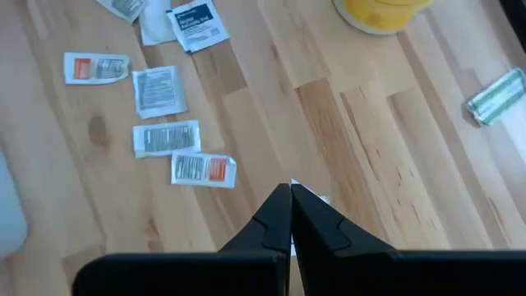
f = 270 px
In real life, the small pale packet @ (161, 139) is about 2.5 inches long.
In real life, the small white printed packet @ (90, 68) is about 2.5 inches long.
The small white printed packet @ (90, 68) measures 1.2 inches across.
